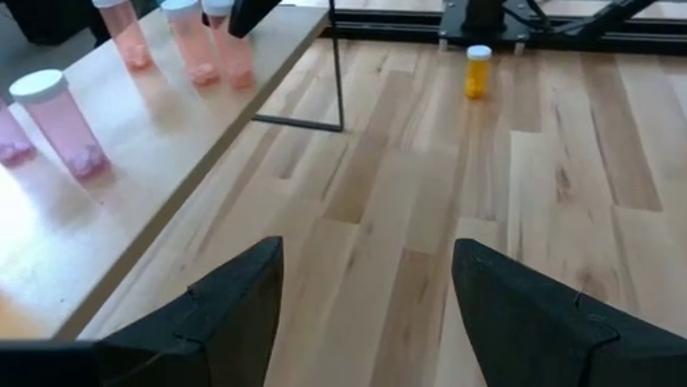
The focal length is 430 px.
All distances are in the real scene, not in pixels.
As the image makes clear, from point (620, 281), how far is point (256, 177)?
350 millimetres

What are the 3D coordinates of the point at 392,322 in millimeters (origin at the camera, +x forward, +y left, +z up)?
(333, -38, -100)

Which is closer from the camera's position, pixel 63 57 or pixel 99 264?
pixel 99 264

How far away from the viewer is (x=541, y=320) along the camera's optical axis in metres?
0.07

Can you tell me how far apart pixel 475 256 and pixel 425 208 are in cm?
32.2

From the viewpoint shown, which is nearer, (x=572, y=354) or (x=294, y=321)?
(x=572, y=354)

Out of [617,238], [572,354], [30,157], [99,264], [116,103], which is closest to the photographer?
[572,354]

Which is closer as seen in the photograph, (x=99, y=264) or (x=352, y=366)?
(x=99, y=264)

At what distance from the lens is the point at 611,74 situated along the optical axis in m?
0.55

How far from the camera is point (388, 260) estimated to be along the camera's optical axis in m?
0.37

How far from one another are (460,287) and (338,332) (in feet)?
0.81

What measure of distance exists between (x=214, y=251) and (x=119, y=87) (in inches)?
6.41

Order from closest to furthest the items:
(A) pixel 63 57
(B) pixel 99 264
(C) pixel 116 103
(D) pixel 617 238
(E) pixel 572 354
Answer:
(E) pixel 572 354 → (B) pixel 99 264 → (C) pixel 116 103 → (D) pixel 617 238 → (A) pixel 63 57

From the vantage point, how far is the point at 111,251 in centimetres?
21.3

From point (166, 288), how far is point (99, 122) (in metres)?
0.15

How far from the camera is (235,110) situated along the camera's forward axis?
0.968ft

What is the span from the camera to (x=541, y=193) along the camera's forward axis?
413 millimetres

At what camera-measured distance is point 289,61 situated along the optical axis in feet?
1.14

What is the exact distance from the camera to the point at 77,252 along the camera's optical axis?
8.45 inches

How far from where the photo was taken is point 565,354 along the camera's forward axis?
0.07 metres

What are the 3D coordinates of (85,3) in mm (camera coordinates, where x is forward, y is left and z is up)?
(2882, 1795, 1318)

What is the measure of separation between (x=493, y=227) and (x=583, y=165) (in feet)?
0.43

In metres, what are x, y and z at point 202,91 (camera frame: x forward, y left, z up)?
(0.316, 0.106, 0.076)
